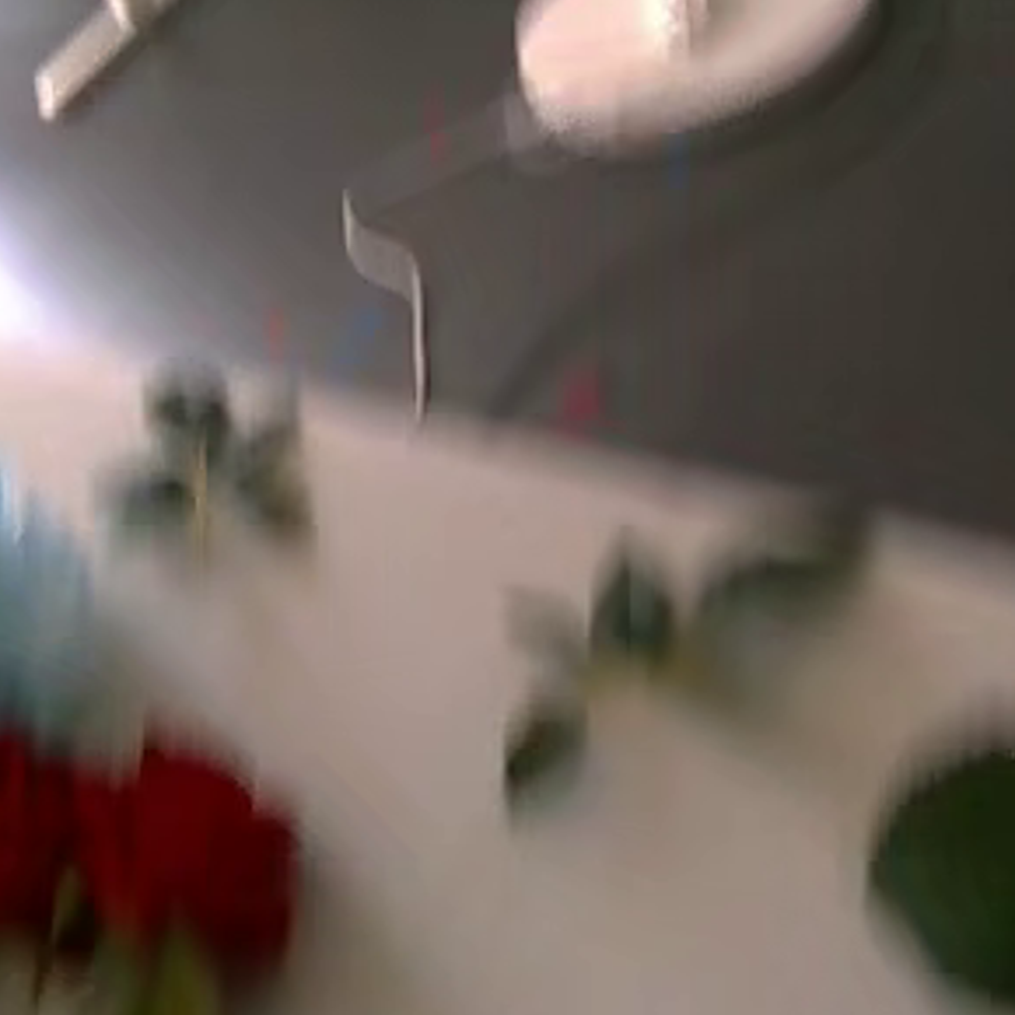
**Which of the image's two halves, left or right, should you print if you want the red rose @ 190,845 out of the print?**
Right

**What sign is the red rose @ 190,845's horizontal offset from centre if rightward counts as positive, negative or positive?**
Negative

